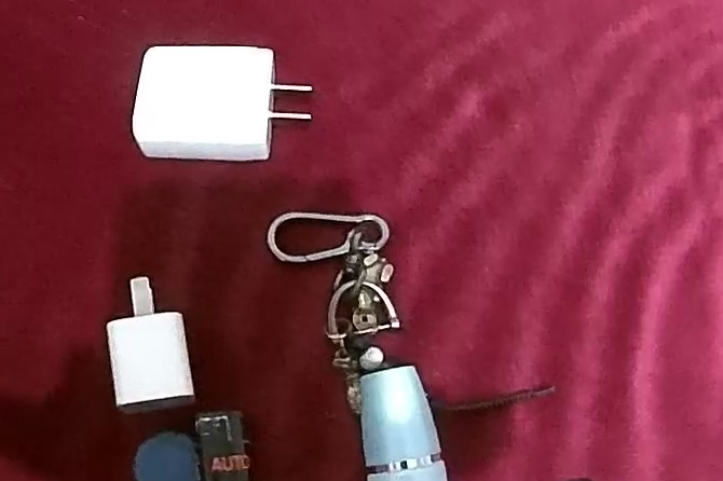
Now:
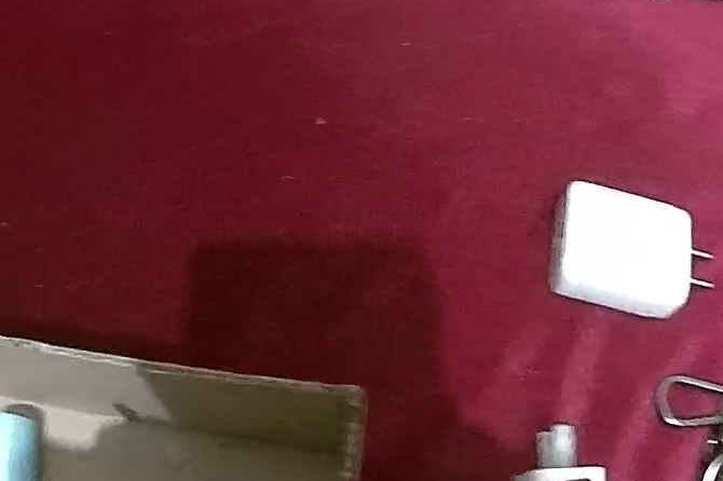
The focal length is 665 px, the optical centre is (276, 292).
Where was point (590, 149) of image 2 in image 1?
[200, 18]
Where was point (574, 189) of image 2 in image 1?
[149, 54]
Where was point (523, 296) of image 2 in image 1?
[122, 166]
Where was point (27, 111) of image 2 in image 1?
out of view
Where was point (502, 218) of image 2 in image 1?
[104, 100]
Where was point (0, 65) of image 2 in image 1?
out of view
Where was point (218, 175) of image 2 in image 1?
out of view
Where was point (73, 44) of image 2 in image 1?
out of view
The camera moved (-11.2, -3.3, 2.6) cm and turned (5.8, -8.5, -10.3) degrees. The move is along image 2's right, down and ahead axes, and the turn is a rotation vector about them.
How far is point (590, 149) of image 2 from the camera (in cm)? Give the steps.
In image 1: (200, 18)
Lens distortion: too large to triangulate
Depth by eye ≈ 27.0 cm
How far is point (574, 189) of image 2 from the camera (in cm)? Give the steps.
In image 1: (149, 54)
Lens distortion: too large to triangulate
Depth by eye ≈ 23.5 cm
